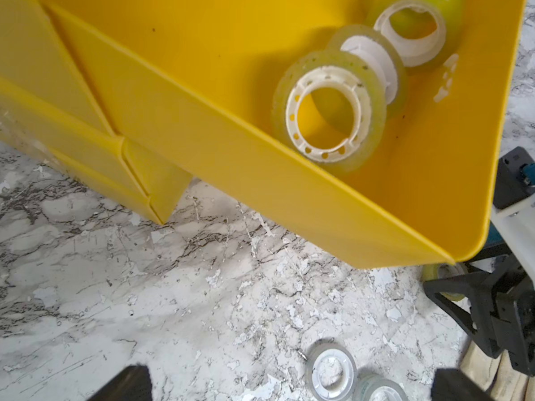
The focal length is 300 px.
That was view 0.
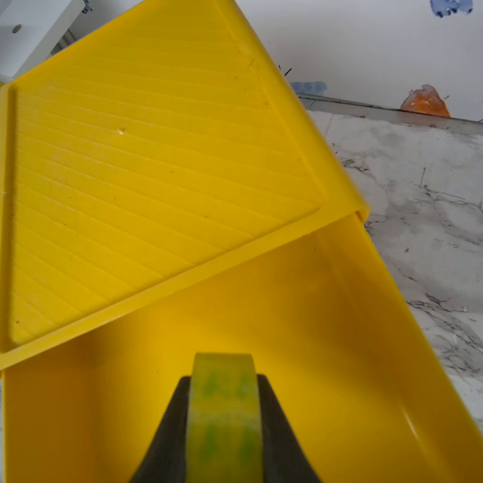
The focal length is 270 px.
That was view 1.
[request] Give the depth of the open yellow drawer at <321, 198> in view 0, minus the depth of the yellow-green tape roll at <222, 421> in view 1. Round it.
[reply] 1 inch
